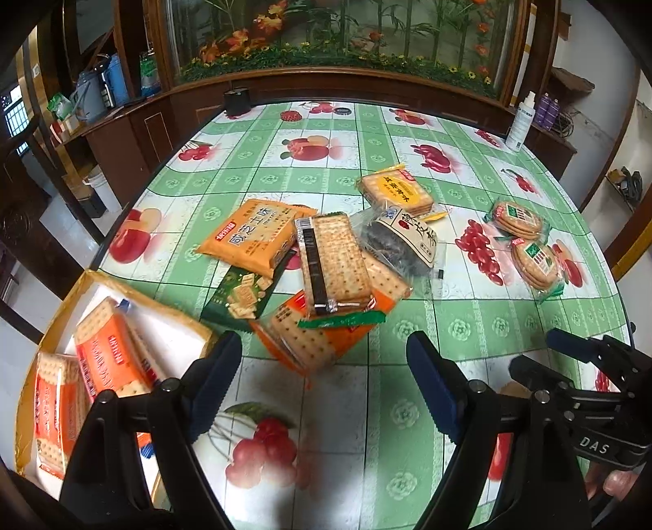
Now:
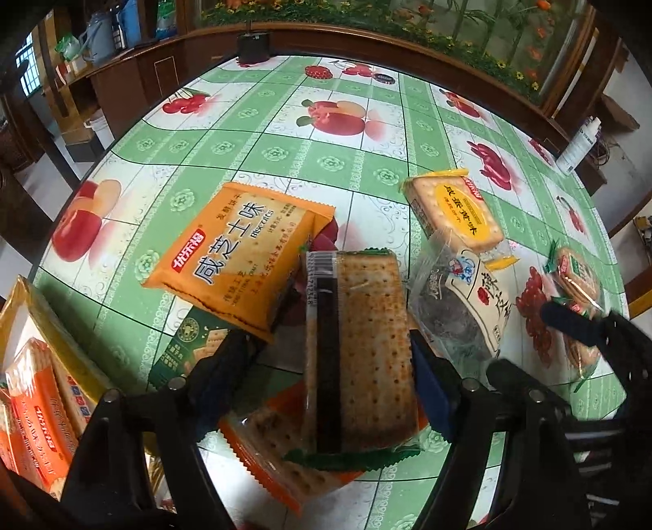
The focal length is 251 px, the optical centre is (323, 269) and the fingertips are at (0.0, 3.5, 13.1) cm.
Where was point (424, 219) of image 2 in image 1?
[372, 200]
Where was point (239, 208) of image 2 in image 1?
[257, 211]
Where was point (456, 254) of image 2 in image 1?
[385, 208]
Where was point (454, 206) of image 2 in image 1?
[391, 188]
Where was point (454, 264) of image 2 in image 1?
[384, 212]
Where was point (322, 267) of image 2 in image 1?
[304, 224]
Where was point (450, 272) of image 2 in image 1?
[379, 216]
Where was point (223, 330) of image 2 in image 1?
[251, 274]
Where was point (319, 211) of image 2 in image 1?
[305, 211]
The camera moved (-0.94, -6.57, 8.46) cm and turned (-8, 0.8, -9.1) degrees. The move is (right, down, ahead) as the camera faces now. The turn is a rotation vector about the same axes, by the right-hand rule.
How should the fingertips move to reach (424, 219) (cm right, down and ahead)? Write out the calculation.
Same point in image 1: (372, 200)
Lens distortion: small
Corrected for the turn = (372, 200) rotated by (8, -0.8, 9.1) degrees = (384, 170)
Parallax in y = 170 − 219 = -49 px
Pixels from centre = 170 − 269 = -99 px
Depth = (focal length × move down − pixels from centre × move ahead) ÷ parallax = (251 × (-6.57) − (-99) × 8.46) ÷ (-49) = (-1649.07 − (-837.54)) ÷ (-49) = -811.53 ÷ (-49) = 16.6 cm
Right of the camera ≈ 7.2 cm
Down from the camera ≈ -3.5 cm
Offset = (right, down, depth) − fingertips = (7.2, -3.5, 16.6) − (0.0, 3.5, 13.1) = (7.2, -7.0, 3.5) cm
Between the fingers? no
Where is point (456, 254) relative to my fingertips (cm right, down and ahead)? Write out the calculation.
Same point in image 1: (385, 208)
Lens distortion: significant, but it mostly cancels in the depth
Corrected for the turn = (385, 208) rotated by (8, -0.8, 9.1) degrees = (396, 181)
Parallax in y = 181 − 254 = -73 px
Pixels from centre = 181 − 269 = -88 px
Depth = (focal length × move down − pixels from centre × move ahead) ÷ parallax = (251 × (-6.57) − (-88) × 8.46) ÷ (-73) = (-1649.07 − (-744.48)) ÷ (-73) = -904.59 ÷ (-73) = 12.4 cm
Right of the camera ≈ 7.3 cm
Down from the camera ≈ -0.8 cm
Offset = (right, down, depth) − fingertips = (7.3, -0.8, 12.4) − (0.0, 3.5, 13.1) = (7.3, -4.3, -0.7) cm
Between the fingers? no
